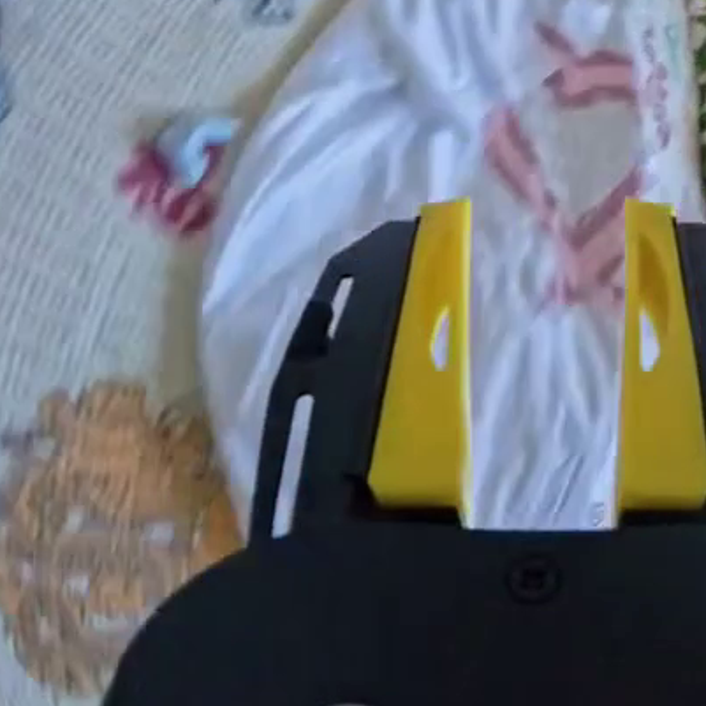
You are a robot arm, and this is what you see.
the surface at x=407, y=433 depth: 7.8 cm
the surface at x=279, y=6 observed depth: 20.6 cm
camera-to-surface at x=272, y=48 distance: 21.0 cm
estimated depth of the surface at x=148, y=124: 18.8 cm
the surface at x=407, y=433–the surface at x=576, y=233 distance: 41.5 cm
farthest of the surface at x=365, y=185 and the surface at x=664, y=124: The surface at x=664, y=124
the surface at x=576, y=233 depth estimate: 42.2 cm
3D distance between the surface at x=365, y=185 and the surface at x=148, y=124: 11.9 cm
